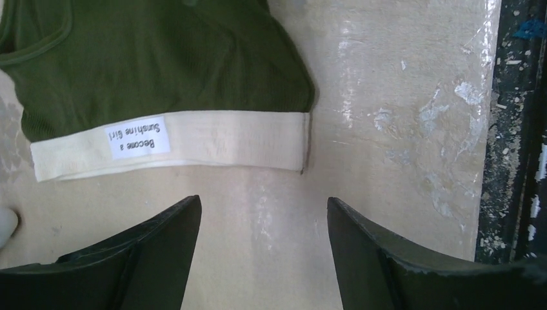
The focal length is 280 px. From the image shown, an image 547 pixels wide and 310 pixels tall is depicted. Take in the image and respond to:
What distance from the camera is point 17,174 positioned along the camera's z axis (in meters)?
0.301

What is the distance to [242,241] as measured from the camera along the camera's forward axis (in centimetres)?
21.0

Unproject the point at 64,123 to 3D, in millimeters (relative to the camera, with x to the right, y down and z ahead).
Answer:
(-198, -30, 256)

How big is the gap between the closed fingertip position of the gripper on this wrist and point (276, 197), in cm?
4.7

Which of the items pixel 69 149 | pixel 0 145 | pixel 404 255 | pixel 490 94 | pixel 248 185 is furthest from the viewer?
pixel 0 145

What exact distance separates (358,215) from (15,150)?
0.365m

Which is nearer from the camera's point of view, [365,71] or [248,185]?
[365,71]

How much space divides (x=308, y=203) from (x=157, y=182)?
0.129 metres

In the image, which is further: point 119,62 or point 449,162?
point 119,62

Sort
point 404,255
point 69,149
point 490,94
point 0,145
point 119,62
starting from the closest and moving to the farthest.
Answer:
point 404,255
point 490,94
point 119,62
point 69,149
point 0,145

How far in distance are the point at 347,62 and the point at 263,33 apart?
56 mm

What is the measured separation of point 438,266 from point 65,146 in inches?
12.06

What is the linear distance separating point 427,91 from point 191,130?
0.523 feet

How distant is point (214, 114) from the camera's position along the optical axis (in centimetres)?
19.9

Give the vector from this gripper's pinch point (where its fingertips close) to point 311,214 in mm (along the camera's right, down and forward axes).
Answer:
(30, 14, 39)

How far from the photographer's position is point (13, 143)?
29.4 cm

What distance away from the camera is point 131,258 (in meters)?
0.075

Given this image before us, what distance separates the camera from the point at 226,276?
0.723ft

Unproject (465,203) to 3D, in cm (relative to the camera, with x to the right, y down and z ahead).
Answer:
(10.5, 2.7, 15.4)

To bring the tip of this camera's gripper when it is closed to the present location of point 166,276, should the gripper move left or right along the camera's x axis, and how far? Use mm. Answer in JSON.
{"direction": "left", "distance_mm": 32}

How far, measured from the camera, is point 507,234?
15.0cm

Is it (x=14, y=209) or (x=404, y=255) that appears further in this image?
(x=14, y=209)

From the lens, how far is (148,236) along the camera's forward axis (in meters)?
0.089

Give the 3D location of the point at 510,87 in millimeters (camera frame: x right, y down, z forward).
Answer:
(119, -35, 141)

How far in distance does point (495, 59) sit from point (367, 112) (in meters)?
0.067

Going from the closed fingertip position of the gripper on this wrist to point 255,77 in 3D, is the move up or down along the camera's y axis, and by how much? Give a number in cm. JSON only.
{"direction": "up", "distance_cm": 7.6}

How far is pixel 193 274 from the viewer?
232 millimetres
